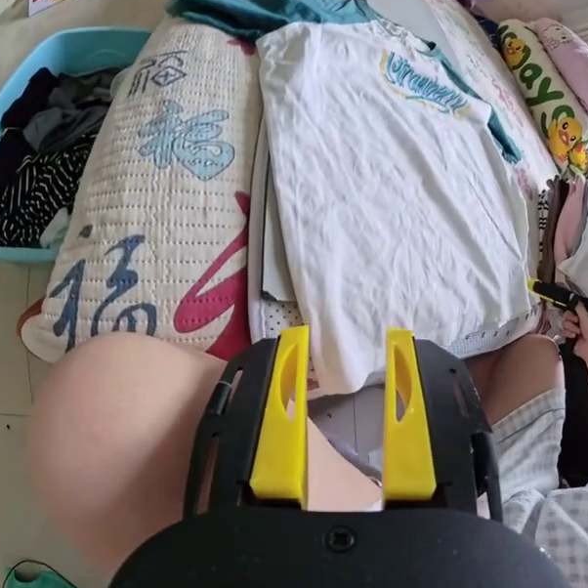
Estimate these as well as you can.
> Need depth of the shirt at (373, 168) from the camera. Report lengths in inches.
11 inches
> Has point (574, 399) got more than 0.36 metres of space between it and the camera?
yep
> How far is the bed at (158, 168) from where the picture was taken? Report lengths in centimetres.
20 centimetres
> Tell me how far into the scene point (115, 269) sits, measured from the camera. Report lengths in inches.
7 inches
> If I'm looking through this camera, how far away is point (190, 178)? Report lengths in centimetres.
21 centimetres
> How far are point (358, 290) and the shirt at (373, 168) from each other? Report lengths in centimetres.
14 centimetres
